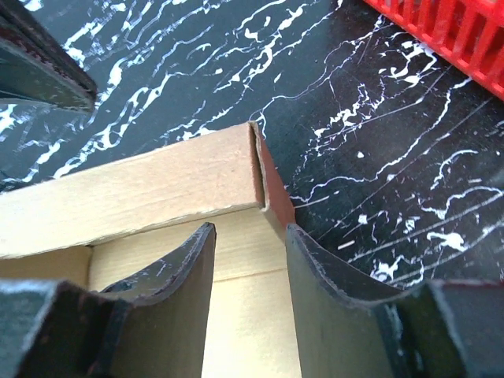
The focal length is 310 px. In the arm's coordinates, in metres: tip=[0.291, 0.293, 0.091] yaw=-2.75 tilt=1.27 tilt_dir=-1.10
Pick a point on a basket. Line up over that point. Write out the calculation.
Basket: pixel (462, 29)
Going straight down, the gripper lands at: (282, 260)
Gap right in the picture ≈ 0.129 m
Gap up in the picture ≈ 0.125 m
Picture right, in the arm's axes = (cos(yaw), sin(yaw)) = (cos(-2.75), sin(-2.75)) = (-0.924, -0.382)
Picture up, in the arm's axes = (-sin(yaw), cos(yaw)) = (0.382, -0.924)
Move = gap right × picture right + gap up × picture up = 0.129 × (-0.924, -0.382) + 0.125 × (0.382, -0.924) = (-0.071, -0.165) m
Target = tip + move = (0.291, 0.293) + (-0.071, -0.165) = (0.220, 0.128) m
Length of the move = √((-0.071)² + (-0.165)²) = 0.180 m
Lined up to begin with (within 0.02 m)? 0.180 ≥ 0.02, so no
